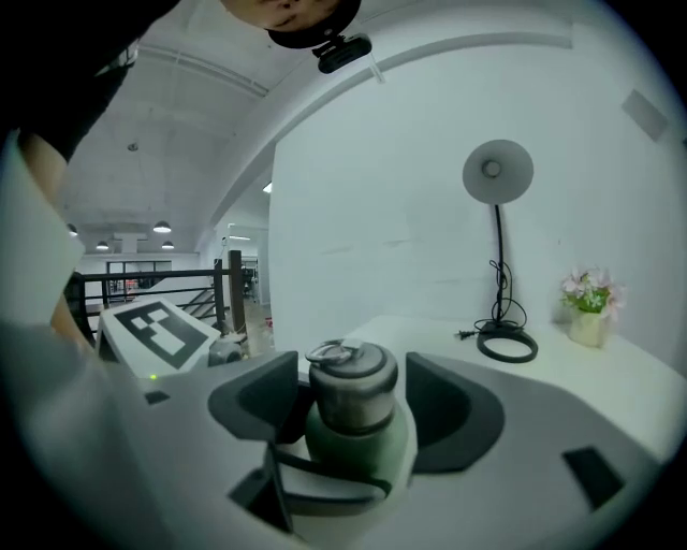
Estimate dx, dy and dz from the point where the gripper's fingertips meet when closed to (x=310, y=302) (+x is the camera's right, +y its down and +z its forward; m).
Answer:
(-0.214, 0.106, 0.798)

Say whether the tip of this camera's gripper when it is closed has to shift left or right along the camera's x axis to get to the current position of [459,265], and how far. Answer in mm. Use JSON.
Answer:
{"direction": "right", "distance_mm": 373}

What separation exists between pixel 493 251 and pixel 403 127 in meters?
0.634

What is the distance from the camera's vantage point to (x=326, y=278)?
0.823 metres

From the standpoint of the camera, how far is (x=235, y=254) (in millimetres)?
1942

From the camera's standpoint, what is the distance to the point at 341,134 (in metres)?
0.746

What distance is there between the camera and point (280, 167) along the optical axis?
111.4cm

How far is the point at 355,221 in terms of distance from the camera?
0.712 m

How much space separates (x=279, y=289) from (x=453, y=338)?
3.508 ft

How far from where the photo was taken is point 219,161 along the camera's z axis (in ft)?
8.746

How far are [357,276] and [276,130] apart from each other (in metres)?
1.538

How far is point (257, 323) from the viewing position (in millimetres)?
2788

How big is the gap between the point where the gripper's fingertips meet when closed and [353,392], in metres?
0.037

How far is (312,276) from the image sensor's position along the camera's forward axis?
0.886 m

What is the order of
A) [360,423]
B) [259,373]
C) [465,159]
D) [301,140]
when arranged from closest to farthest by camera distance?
[259,373] → [360,423] → [465,159] → [301,140]

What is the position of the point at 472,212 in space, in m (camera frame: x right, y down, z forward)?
(0.408, -0.207, 0.440)

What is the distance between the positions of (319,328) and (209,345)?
82.4 cm

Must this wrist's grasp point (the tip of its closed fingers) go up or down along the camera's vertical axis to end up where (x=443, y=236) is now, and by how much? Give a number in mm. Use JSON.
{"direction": "up", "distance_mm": 183}

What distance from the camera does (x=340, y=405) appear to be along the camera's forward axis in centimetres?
6.6

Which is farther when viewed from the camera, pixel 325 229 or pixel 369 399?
pixel 325 229

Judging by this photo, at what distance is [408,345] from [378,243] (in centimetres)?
41.4

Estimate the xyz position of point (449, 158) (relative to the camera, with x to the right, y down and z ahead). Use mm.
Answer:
(367, -427, 464)

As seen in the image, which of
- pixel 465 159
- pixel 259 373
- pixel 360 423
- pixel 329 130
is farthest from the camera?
pixel 329 130

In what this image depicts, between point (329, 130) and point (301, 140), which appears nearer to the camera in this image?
point (329, 130)

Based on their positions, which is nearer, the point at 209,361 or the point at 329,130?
the point at 209,361

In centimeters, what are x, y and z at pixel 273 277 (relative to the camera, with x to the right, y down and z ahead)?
(-57.3, 2.3, 115.2)

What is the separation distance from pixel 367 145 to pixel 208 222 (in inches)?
167.71
